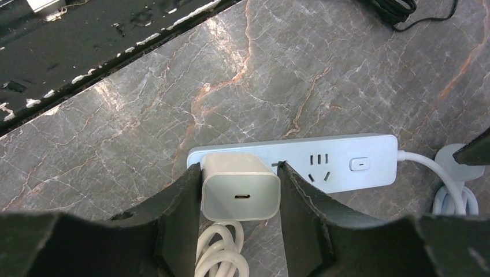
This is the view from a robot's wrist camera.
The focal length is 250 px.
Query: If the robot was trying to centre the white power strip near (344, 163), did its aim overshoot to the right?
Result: no
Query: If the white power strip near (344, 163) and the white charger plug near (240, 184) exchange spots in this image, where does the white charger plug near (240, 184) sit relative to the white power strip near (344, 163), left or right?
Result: right
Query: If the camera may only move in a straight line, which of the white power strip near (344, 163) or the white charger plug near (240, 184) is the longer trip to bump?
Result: the white power strip
